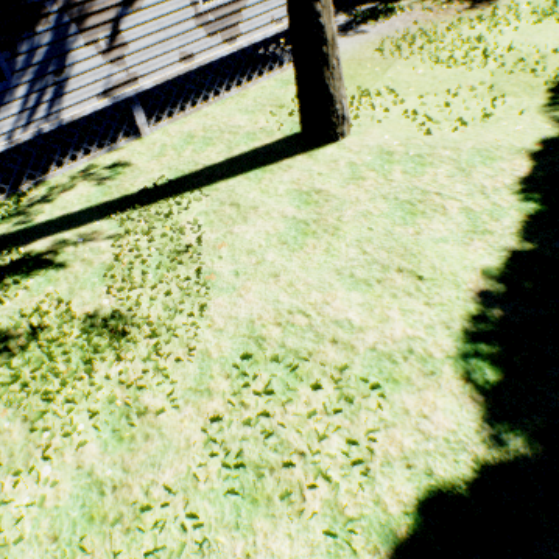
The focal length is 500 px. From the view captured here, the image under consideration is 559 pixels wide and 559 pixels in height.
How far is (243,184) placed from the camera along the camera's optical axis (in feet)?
26.0

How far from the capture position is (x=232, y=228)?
23.2 ft

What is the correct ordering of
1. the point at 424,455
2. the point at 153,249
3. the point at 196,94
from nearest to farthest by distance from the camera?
the point at 424,455 < the point at 153,249 < the point at 196,94

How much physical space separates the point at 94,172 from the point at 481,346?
7.49 metres

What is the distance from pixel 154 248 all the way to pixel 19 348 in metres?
2.16

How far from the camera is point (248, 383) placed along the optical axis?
16.6ft

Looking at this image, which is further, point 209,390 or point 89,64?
point 89,64

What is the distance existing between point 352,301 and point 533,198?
2.73 meters

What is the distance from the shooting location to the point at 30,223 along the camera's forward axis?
8.25 metres

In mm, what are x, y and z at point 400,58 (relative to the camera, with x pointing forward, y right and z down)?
(10635, 2622, -4834)

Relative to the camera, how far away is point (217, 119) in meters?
10.1

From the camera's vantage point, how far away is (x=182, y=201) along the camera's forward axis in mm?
7863

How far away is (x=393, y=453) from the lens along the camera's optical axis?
4.39 metres

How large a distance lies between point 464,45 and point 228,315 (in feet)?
27.6

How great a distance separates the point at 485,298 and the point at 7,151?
8374 mm

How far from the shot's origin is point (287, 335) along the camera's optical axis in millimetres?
5472

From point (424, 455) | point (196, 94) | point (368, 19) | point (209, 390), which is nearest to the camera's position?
point (424, 455)

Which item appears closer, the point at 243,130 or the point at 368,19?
the point at 243,130

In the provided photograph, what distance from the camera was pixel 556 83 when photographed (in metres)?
8.50

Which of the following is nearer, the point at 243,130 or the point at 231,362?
the point at 231,362

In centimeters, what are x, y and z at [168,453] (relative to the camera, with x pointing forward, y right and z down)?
(468, -102, 155)

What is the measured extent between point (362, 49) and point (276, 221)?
6836 millimetres

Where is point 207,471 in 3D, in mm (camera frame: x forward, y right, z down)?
(4516, -642, 1615)
